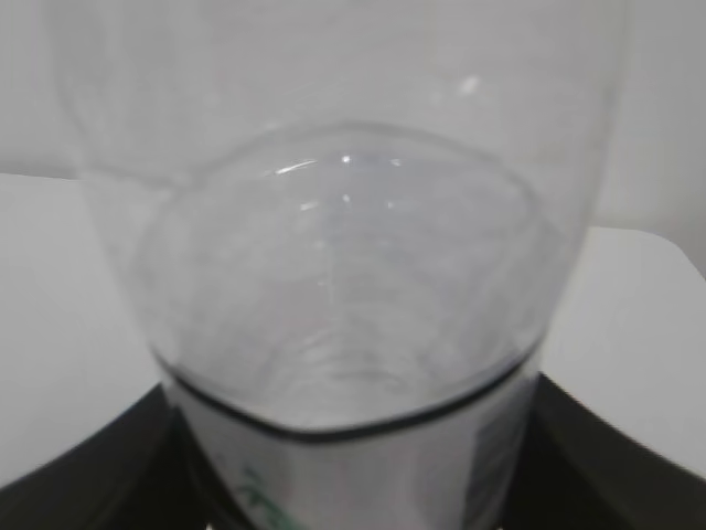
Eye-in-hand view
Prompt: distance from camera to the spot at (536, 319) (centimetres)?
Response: Somewhere near 36.8 centimetres.

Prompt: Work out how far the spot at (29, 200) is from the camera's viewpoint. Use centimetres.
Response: The depth is 45.0 centimetres.

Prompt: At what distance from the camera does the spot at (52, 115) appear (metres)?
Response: I'd say 0.467 metres.

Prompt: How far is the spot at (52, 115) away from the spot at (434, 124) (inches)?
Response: Just about 12.8 inches.

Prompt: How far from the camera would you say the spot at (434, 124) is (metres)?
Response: Its depth is about 0.403 metres.

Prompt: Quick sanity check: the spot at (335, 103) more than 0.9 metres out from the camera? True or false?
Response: false

